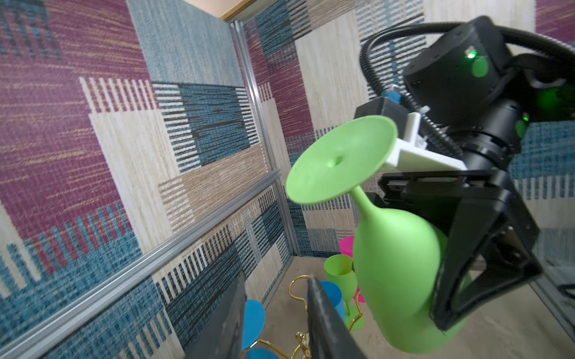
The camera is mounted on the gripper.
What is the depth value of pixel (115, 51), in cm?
41.2 centimetres.
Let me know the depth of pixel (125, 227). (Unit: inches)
16.0 inches.
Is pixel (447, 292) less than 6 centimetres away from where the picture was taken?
No.
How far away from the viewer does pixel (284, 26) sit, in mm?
707 millimetres.
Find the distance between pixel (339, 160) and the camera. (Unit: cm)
13.0 centimetres.
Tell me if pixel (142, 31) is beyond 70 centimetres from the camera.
No.
